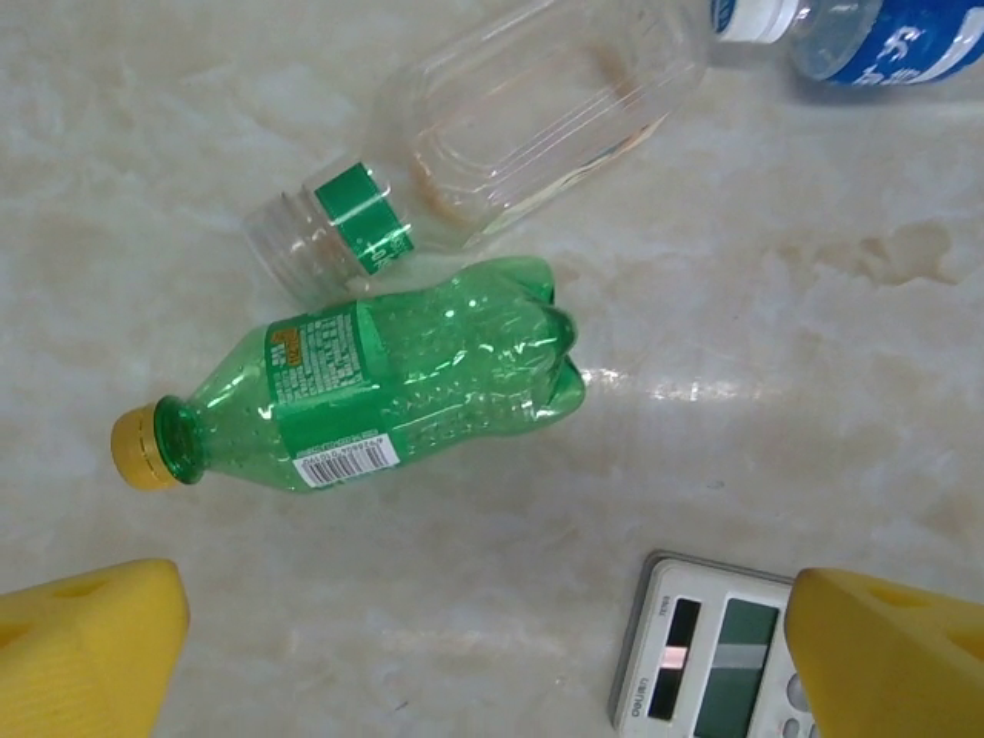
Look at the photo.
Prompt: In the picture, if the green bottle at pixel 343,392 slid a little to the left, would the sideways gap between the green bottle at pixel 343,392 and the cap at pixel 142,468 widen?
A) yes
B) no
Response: B

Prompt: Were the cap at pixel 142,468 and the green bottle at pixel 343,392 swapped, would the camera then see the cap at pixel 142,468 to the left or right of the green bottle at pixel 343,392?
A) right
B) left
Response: A

